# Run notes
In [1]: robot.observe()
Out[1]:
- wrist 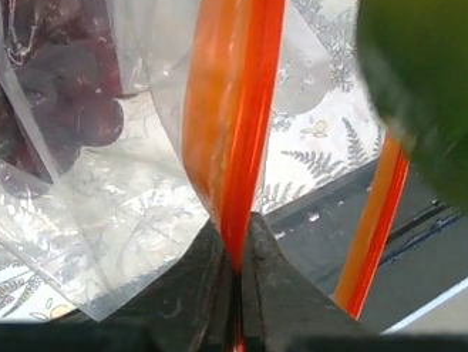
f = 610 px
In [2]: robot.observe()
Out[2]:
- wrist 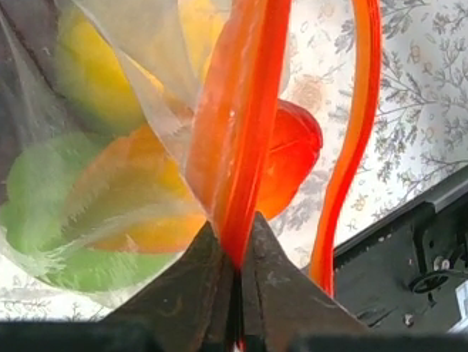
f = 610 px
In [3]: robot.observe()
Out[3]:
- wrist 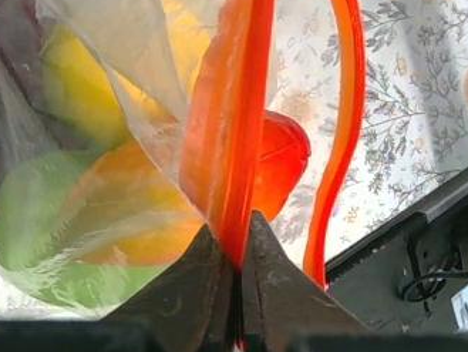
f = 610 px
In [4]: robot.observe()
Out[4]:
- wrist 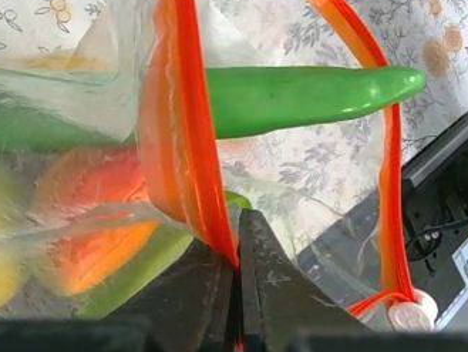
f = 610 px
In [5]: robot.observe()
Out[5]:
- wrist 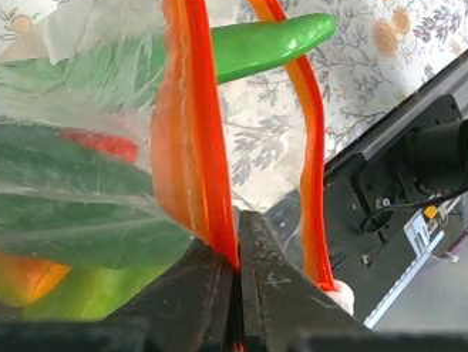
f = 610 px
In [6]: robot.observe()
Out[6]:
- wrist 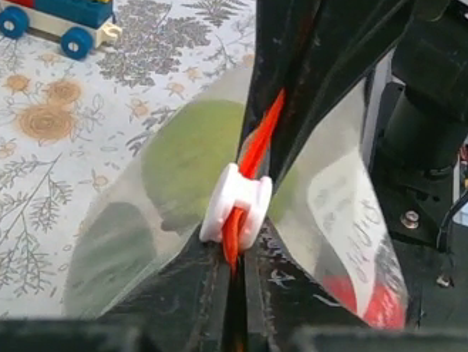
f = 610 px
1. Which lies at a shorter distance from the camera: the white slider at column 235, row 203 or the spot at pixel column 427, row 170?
white slider at column 235, row 203
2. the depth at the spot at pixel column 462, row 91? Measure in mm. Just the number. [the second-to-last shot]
692
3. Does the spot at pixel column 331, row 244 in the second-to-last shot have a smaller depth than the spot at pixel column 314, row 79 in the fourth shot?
Nope.
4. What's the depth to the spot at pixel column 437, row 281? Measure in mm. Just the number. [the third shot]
519
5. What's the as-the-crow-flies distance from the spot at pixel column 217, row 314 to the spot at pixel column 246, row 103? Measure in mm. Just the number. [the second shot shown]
48
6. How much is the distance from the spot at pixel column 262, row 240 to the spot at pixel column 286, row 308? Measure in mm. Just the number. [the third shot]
34
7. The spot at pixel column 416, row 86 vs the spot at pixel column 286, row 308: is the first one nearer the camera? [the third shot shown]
Nope.
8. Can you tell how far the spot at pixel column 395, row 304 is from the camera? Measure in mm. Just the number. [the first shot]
435
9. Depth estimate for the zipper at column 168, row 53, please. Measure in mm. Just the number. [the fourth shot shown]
126
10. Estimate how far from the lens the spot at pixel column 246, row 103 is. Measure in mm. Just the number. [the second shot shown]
120
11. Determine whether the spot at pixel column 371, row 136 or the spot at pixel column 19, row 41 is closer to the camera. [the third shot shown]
spot at pixel column 19, row 41
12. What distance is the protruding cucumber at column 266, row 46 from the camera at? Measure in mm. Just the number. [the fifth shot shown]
237
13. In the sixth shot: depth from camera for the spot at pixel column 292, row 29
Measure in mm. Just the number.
148
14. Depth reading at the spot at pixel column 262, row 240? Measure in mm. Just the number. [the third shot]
121
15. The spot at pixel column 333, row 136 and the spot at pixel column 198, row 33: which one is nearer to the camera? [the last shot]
spot at pixel column 333, row 136
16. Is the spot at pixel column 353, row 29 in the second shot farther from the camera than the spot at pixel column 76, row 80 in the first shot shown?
Yep.
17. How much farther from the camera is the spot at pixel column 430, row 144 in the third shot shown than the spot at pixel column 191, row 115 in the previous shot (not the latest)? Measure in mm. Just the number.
396
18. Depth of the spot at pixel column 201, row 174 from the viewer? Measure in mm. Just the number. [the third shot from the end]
117
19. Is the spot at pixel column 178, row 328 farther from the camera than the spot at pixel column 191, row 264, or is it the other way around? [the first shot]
spot at pixel column 191, row 264
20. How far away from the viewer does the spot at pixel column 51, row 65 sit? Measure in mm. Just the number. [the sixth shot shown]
540
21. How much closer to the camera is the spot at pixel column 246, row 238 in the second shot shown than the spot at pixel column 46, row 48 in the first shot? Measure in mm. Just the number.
149
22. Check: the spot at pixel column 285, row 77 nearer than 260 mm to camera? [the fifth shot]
Nope.
